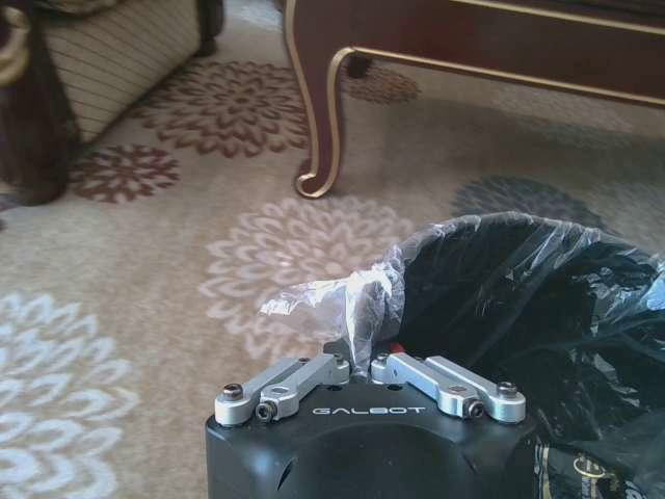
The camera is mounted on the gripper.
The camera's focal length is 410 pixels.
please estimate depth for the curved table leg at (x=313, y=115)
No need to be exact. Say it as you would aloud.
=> seventy-five centimetres
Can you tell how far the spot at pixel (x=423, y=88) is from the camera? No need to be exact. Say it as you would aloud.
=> one hundred thirty-seven centimetres
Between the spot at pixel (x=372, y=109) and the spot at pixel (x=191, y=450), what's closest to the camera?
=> the spot at pixel (x=191, y=450)
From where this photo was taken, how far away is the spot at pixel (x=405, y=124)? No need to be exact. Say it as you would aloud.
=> one hundred seventeen centimetres
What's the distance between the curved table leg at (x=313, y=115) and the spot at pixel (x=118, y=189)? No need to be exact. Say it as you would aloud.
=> forty-three centimetres
